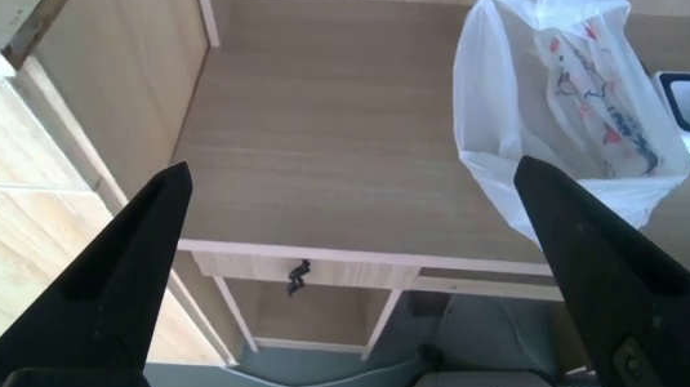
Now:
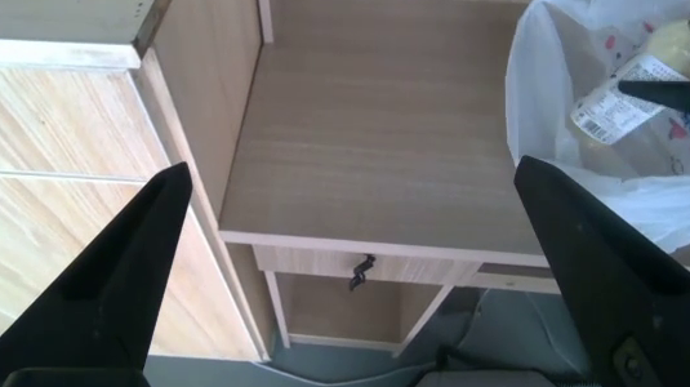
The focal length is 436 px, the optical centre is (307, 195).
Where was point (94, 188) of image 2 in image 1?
[9, 196]
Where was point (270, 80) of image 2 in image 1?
[214, 84]
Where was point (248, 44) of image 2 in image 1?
[188, 48]
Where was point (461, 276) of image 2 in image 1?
[402, 280]
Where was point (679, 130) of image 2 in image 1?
[613, 136]
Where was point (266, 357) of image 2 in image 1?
[232, 362]
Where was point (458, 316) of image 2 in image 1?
[426, 319]
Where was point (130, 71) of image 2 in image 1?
[9, 80]
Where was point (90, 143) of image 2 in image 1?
out of view
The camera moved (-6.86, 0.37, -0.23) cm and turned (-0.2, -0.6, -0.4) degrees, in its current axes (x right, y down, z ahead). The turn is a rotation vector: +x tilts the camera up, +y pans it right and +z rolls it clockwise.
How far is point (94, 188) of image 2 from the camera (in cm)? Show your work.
In image 1: (9, 196)
Lens distortion: small
Corrected for the turn = (9, 196) rotated by (0.2, 0.6, 0.4) degrees = (16, 192)
Disparity in x = 16 − 94 = -78 px
Pixels from centre = 16 − 307 = -291 px
Depth = (focal length × move right − pixels from centre × move ahead) / disparity = (436 × (-6.86) − (-291) × (-0.23)) / (-78) = (-2990.96 − 66.93) / (-78) = -3057.89 / (-78) = 39.2 cm
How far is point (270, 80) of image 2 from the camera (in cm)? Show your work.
In image 1: (214, 84)
Lens distortion: small
Corrected for the turn = (214, 84) rotated by (0.2, 0.6, 0.4) degrees = (219, 82)
Disparity in x = 219 − 270 = -51 px
Pixels from centre = 219 − 307 = -88 px
Depth = (focal length × move right − pixels from centre × move ahead) / disparity = (436 × (-6.86) − (-88) × (-0.23)) / (-51) = (-2990.96 − 20.24) / (-51) = -3011.2 / (-51) = 59.0 cm
